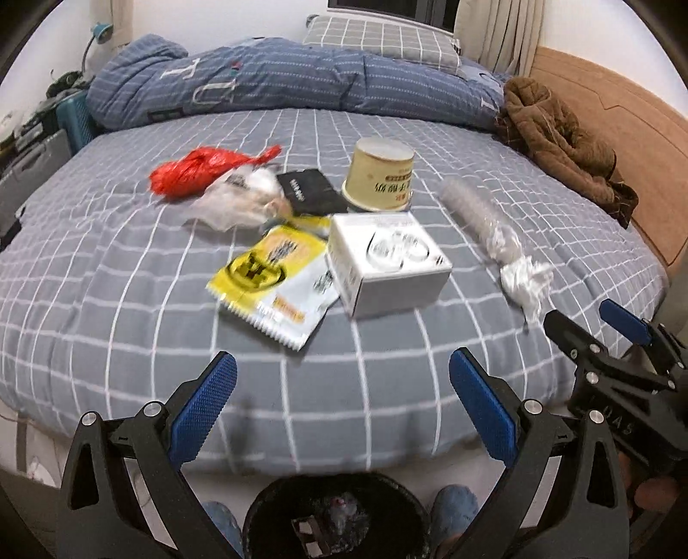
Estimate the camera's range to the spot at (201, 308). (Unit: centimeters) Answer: 17.6
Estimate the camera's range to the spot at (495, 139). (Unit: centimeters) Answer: 78.0
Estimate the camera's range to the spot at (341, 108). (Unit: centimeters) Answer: 70.4
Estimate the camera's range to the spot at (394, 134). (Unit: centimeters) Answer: 57.7
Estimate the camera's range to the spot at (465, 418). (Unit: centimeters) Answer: 16.0
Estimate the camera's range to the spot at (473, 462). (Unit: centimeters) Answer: 51.4
